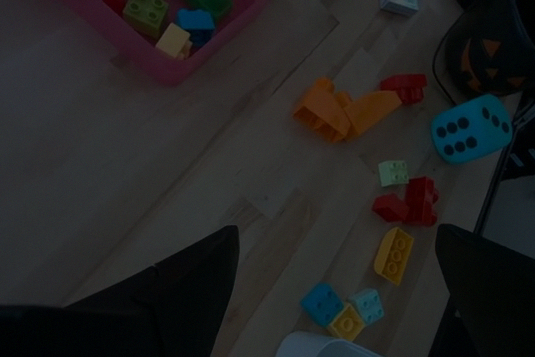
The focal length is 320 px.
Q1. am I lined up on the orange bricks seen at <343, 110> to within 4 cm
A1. Yes

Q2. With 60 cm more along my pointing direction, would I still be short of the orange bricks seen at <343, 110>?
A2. No

